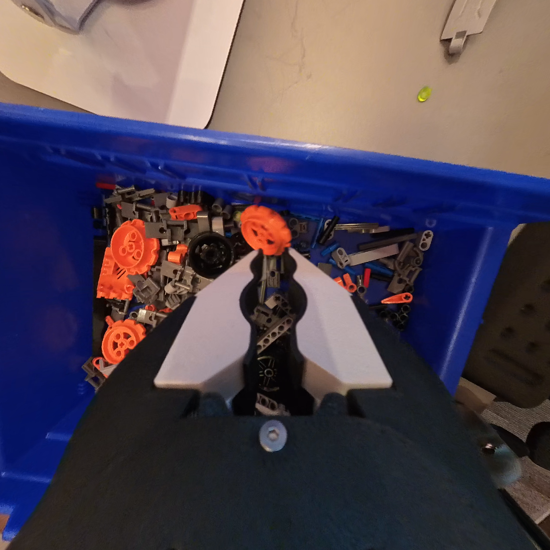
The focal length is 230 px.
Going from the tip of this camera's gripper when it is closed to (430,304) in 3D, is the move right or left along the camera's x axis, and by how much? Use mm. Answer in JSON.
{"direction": "right", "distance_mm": 114}

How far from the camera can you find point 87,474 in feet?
0.153

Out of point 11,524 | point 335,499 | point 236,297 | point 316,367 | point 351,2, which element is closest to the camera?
point 335,499

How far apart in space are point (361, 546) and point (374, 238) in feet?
0.572

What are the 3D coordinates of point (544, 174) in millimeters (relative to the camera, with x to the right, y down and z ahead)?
(201, -75, 172)

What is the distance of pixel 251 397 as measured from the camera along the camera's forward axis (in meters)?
0.182

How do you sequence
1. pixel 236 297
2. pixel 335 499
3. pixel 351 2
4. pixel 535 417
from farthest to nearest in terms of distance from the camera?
pixel 535 417 > pixel 351 2 > pixel 236 297 > pixel 335 499

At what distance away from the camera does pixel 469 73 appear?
0.161m

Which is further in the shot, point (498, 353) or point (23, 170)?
point (498, 353)

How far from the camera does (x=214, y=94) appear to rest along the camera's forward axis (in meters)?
0.166

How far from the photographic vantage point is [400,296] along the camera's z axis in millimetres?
187

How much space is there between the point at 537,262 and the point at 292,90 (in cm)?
21.8

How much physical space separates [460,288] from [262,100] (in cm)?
18.8

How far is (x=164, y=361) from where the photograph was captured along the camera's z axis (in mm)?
69

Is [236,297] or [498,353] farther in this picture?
[498,353]

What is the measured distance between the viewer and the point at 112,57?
0.534 feet

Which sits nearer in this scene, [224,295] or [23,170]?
[224,295]

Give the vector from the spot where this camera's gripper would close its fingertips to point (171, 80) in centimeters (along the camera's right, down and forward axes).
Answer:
(-7.4, -12.3, 1.3)

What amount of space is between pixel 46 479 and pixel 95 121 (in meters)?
0.212

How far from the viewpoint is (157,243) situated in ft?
0.538

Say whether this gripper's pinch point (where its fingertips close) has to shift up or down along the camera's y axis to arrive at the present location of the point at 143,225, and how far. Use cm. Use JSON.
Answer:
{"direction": "up", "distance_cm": 2.1}

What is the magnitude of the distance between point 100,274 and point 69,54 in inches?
6.19

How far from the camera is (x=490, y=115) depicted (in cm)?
16.5

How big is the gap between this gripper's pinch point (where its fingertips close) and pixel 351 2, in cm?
17.5

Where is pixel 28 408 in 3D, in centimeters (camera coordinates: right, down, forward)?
(-16.8, 9.1, 15.7)

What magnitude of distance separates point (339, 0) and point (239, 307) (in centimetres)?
21.5

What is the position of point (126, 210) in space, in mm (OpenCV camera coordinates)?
(-112, -48, 173)
